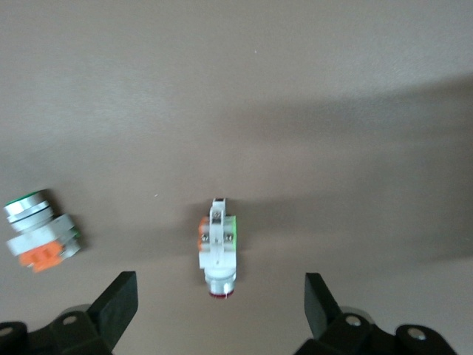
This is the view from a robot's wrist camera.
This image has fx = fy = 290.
Which direction, as seen by the camera, would carry the red button at pixel [218, 249] toward the orange block at pixel [43, 255] rather than away from it: left or right? Left
If this image were shown on a transparent display and viewed from its front, is the red button at pixel [218, 249] to the right or left of the orange block at pixel [43, 255]? Right
